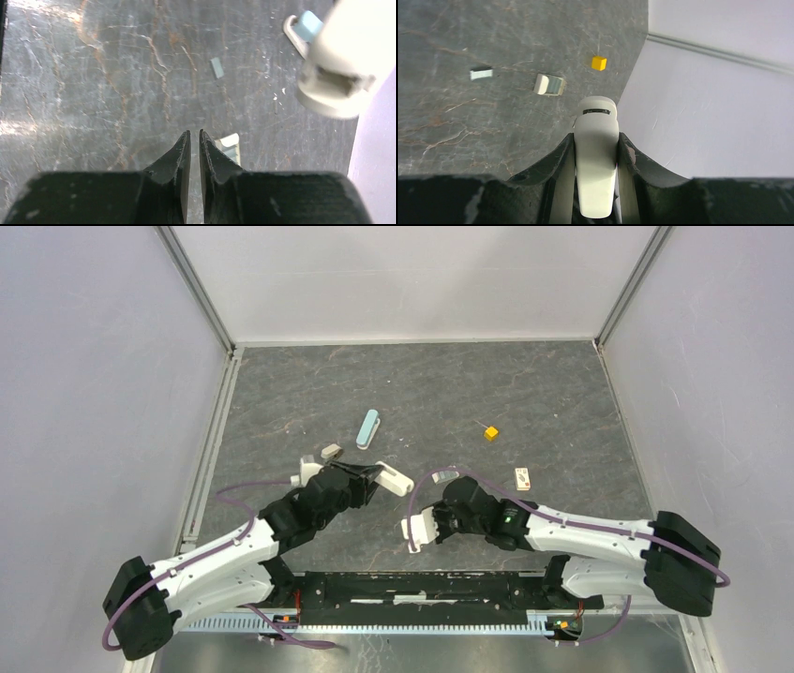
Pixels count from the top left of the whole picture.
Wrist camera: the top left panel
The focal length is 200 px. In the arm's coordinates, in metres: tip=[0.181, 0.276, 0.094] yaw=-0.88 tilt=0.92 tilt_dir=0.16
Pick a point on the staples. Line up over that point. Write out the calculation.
Staples: pixel (217, 68)
Spot straight below the gripper: (152, 119)
Gap right in the image ≈ 0.087 m
Gap up in the image ≈ 0.059 m
Image right, in the arm's axes = (cos(yaw), sin(yaw)) = (cos(-0.88), sin(-0.88)) = (0.637, -0.771)
Image up, in the arm's axes = (-sin(yaw), cos(yaw)) = (0.771, 0.637)
Move = gap right * image right + gap up * image up = 0.087 * (0.637, -0.771) + 0.059 * (0.771, 0.637) = (0.101, -0.029) m
New position = tip + move = (0.181, 0.276) + (0.101, -0.029) = (0.282, 0.247) m
Length of the move = sqrt(0.101^2 + (-0.029)^2) = 0.105 m
Lined up already (within 0.02 m)? 0.105 >= 0.02, so no
